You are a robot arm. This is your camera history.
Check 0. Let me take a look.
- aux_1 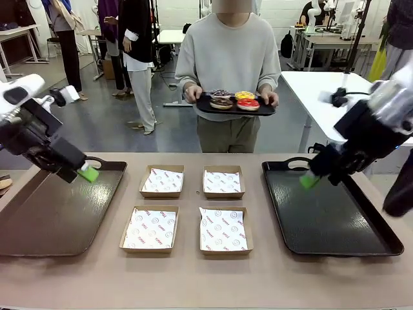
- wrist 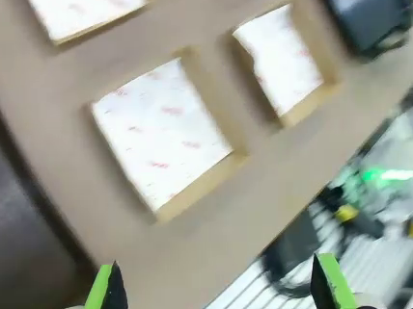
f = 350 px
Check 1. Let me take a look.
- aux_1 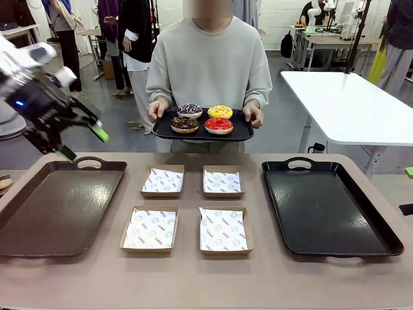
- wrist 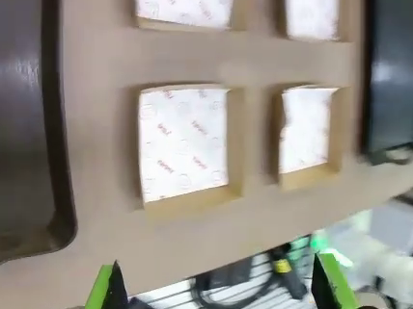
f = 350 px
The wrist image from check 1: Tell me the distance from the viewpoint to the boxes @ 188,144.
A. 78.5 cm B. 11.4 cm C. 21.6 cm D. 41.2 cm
D
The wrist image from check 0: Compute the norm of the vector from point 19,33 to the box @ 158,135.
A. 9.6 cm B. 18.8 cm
B
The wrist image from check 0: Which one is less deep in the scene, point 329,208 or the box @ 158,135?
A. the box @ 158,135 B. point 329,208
A
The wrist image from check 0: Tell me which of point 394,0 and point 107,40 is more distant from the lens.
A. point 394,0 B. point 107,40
A
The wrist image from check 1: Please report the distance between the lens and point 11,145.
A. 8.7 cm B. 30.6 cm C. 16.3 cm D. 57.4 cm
B
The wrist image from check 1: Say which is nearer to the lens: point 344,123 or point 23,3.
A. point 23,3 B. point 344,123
A
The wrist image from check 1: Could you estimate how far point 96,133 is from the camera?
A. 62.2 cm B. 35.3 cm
B
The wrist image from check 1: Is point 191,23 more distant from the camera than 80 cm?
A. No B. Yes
A
